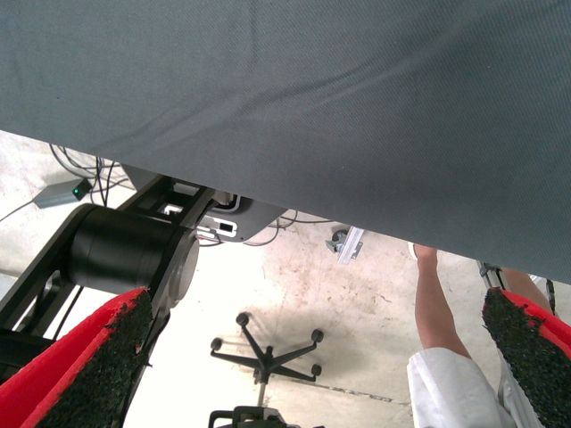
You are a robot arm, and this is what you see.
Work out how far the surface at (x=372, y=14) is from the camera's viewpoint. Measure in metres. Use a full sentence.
The depth of the surface at (x=372, y=14) is 0.140 m.
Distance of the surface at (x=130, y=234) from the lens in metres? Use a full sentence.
Judging by eye, the surface at (x=130, y=234) is 0.484 m from the camera.
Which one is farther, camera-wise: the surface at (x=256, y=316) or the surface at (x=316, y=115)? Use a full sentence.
Checking the surface at (x=256, y=316) against the surface at (x=316, y=115), the farther from the camera turns out to be the surface at (x=256, y=316).
